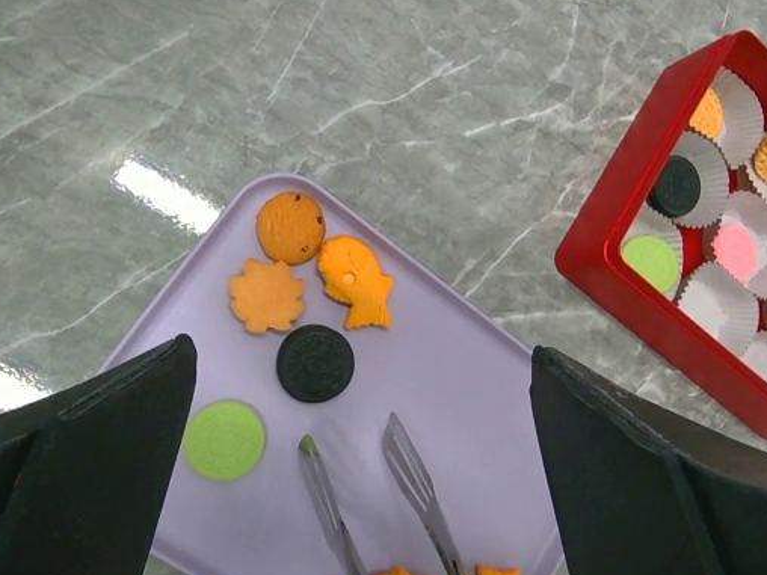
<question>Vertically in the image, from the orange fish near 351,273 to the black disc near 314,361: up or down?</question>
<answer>Down</answer>
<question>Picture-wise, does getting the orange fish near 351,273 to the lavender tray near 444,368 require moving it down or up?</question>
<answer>Down</answer>
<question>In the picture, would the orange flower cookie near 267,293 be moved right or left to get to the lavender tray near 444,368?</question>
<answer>Right</answer>
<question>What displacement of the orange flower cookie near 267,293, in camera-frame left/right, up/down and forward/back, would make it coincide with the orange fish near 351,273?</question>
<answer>Right: 47 millimetres, then up: 12 millimetres, then forward: 13 millimetres</answer>
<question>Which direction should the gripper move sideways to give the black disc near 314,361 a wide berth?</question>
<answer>Right</answer>
